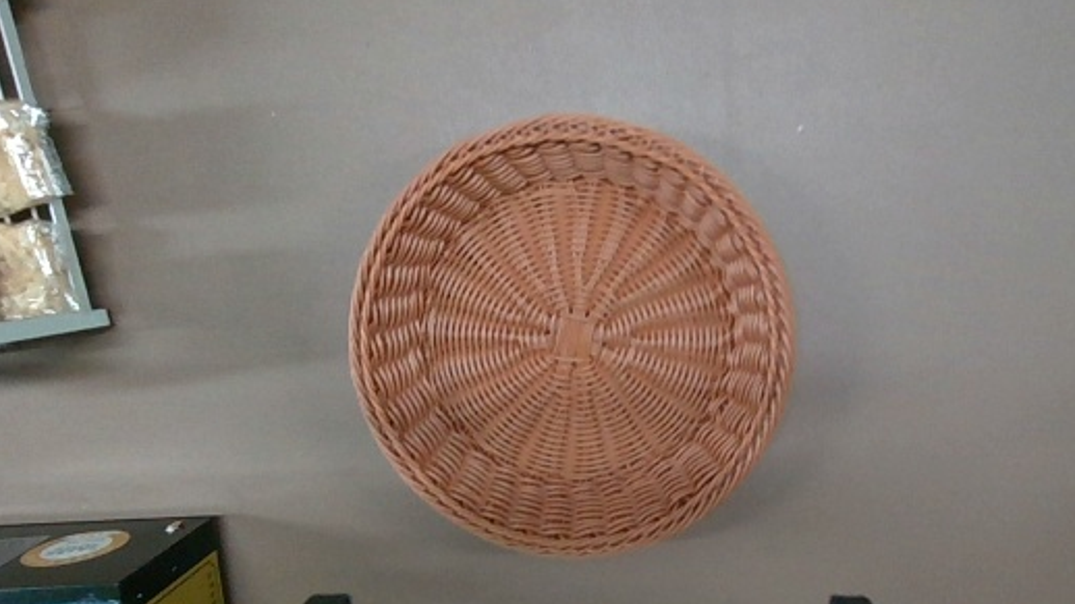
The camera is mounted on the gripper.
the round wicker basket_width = 29 cm
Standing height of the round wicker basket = 6 cm
